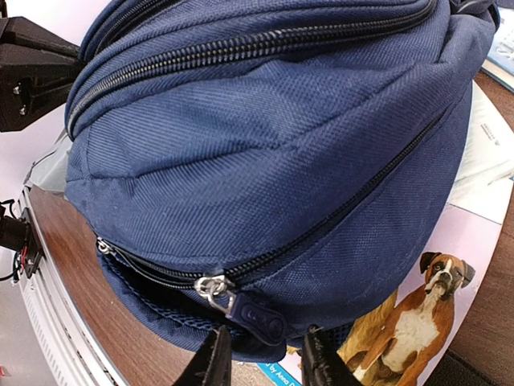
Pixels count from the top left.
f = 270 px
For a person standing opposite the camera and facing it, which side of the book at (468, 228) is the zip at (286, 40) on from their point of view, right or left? right
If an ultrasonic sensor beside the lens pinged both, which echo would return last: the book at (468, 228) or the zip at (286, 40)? the book
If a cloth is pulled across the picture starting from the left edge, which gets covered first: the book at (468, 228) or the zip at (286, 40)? the zip
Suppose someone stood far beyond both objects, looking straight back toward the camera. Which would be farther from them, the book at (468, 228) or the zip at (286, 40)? the zip
